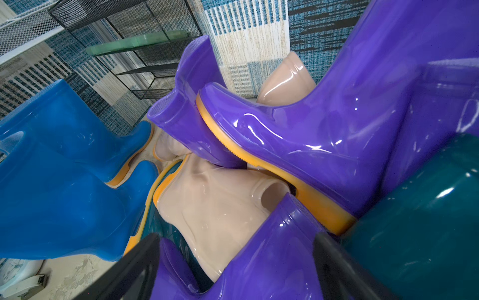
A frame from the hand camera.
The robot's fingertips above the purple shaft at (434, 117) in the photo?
no
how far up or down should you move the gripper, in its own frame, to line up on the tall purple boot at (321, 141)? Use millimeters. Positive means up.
+19
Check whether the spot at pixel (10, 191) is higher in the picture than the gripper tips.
yes
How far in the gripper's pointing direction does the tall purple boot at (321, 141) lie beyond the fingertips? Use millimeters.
92
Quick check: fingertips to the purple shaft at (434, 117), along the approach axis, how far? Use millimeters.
63
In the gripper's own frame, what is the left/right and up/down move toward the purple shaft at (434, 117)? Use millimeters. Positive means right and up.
[+150, +51]
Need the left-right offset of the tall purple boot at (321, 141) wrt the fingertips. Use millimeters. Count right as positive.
+84
